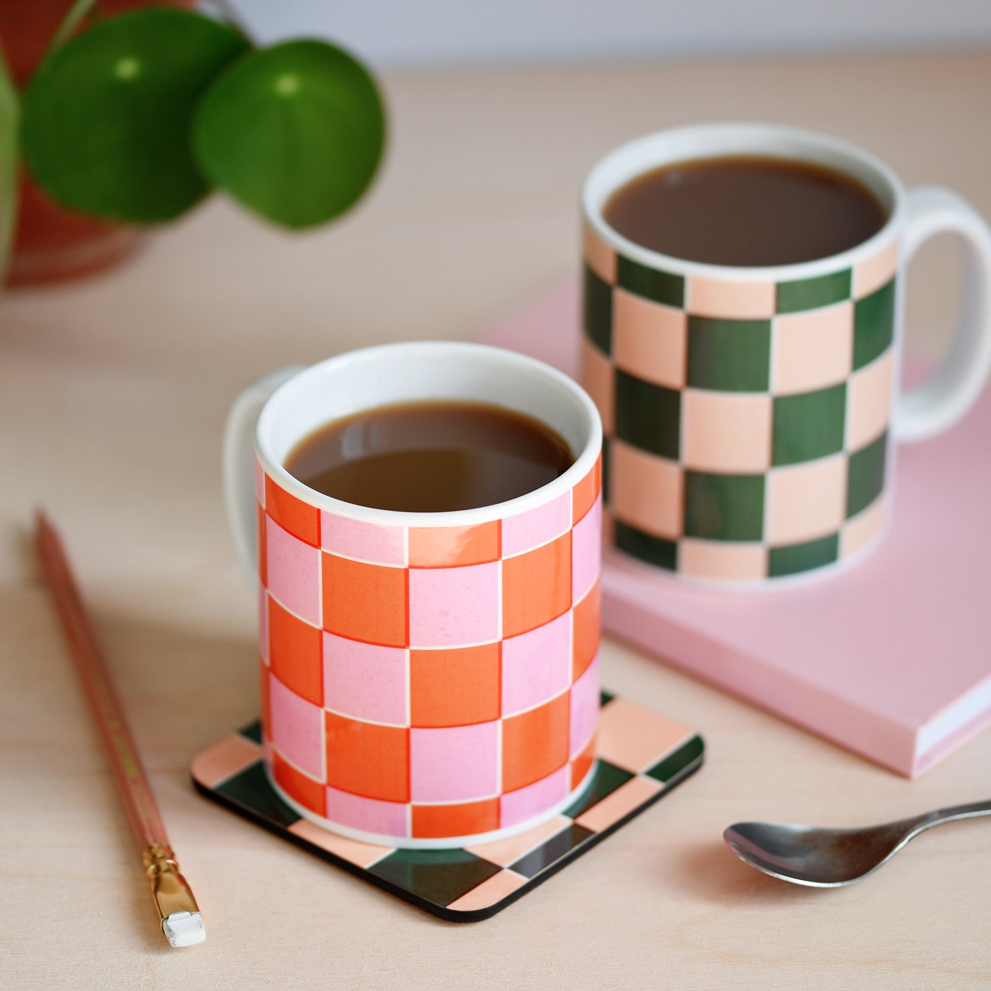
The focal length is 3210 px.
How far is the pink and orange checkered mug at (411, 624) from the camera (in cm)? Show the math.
Edges: (414, 341), (411, 844)
Physical size ≈ 12.1 cm
Size in pixels = √((414 - 411)² + (844 - 341)²) = 503 px
Distance from the camera = focal length · physical size / size in pixels = 3210 · 12.1 / 503 = 77.2 cm
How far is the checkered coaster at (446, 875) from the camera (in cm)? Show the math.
Edges: (194, 785), (704, 743)
Physical size ≈ 12.7 cm
Size in pixels = √((704 - 194)² + (785 - 743)²) = 512 px
Distance from the camera = focal length · physical size / size in pixels = 3210 · 12.7 / 512 = 79.6 cm
